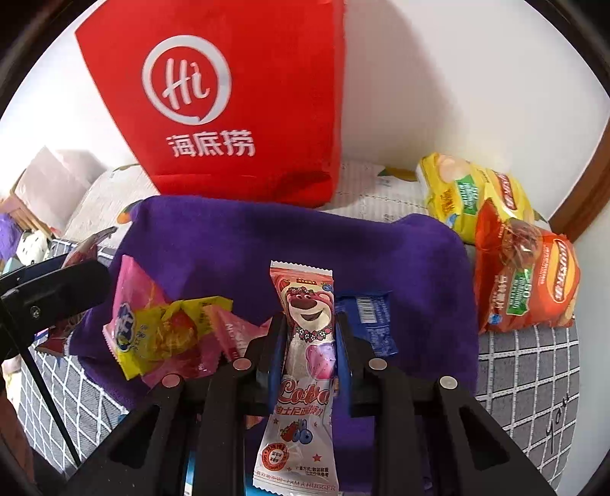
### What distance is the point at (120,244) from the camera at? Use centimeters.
The point at (120,244) sits about 19.4 centimeters away.

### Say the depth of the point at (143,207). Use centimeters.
It's 21.4 centimeters away.

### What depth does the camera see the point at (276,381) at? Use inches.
Its depth is about 3.0 inches.

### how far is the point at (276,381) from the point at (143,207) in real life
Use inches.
9.8 inches

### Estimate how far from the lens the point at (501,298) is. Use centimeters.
Roughly 14.9 centimeters.

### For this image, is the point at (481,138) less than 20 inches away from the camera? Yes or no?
Yes

